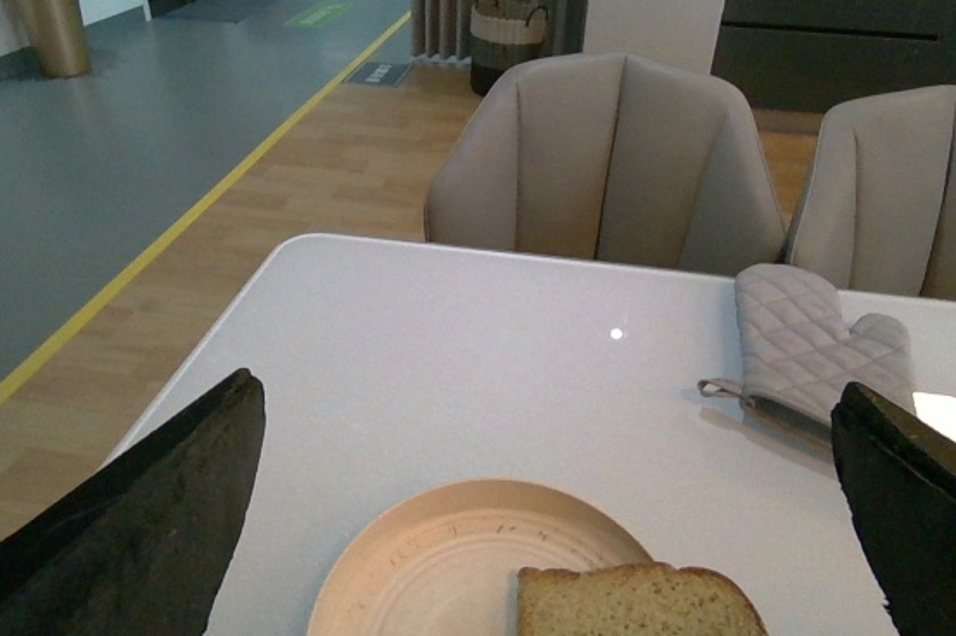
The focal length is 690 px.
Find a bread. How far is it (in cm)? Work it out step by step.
Position in the image: (664, 610)
Endpoints: (519, 610), (756, 610)
Size in the image = 756 - 519 = 237 px
Actual size ≈ 13.4 cm
Depth = focal length * actual size / size in the image = 690 * 13.4 / 237 = 39.0 cm
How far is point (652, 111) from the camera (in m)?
0.935
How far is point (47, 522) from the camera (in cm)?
6.8
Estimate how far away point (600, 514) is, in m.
0.462
